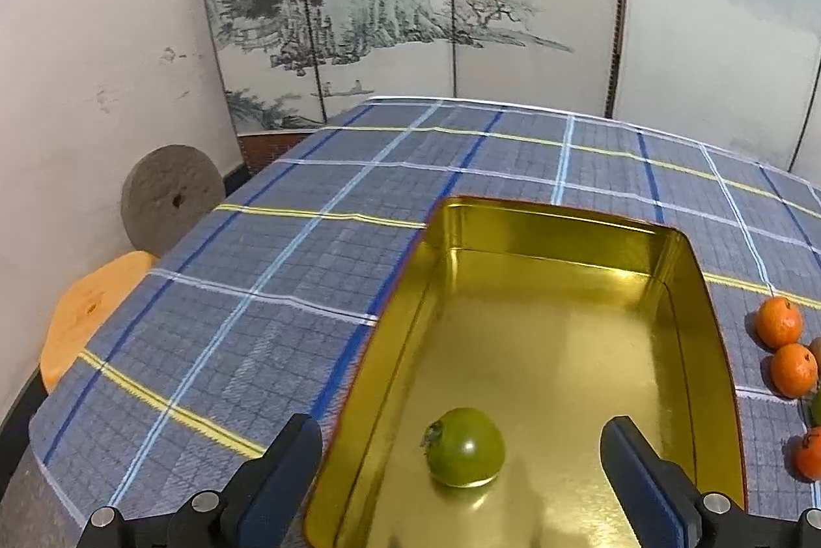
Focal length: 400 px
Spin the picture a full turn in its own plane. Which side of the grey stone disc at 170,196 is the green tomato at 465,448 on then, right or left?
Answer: right
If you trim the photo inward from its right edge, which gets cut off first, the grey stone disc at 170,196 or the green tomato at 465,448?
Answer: the green tomato
